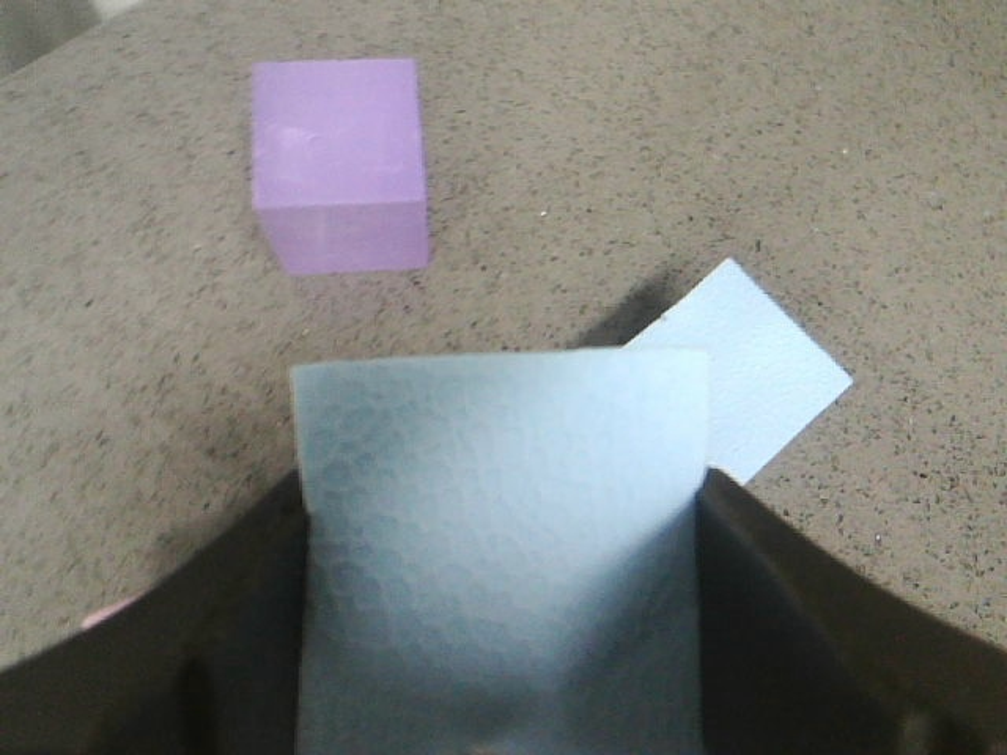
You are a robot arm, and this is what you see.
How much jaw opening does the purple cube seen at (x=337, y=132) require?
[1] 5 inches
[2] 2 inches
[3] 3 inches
2
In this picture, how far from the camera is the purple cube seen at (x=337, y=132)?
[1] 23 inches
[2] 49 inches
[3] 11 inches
3
